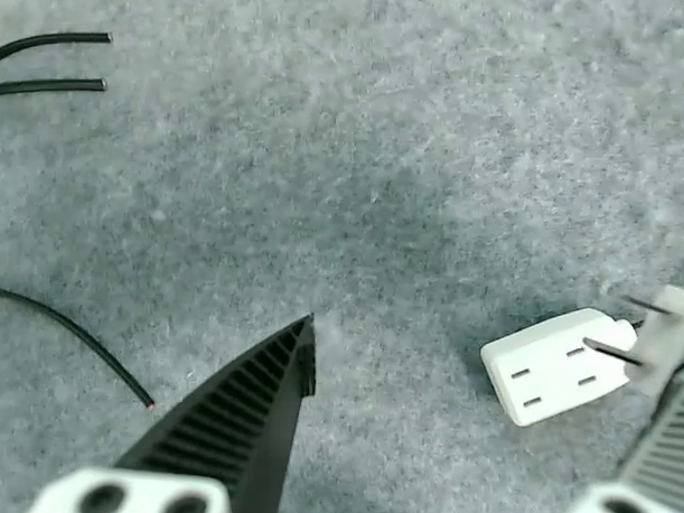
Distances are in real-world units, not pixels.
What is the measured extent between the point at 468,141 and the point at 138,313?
16.4cm

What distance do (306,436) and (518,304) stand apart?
10.6cm

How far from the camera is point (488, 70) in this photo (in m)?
0.213

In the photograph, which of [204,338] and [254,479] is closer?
[254,479]

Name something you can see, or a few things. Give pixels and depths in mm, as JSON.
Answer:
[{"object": "held plug", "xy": [671, 336], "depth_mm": 111}]

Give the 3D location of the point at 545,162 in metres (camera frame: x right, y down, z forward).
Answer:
(0.084, -0.039, 0.209)

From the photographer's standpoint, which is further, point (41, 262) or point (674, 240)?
point (41, 262)

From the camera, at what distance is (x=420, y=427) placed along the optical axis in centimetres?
21.3

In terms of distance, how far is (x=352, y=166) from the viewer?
219mm

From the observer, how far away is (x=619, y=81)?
20.6 centimetres

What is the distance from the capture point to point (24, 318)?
0.238 meters

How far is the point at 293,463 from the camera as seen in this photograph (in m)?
0.218

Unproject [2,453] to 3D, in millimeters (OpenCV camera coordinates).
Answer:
(-159, 92, 237)

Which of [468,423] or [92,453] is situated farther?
[92,453]

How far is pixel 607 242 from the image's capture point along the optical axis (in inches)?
8.09

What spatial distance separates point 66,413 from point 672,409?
23.9 cm

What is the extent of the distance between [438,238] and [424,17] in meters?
0.095

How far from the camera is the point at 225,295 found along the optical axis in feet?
0.736
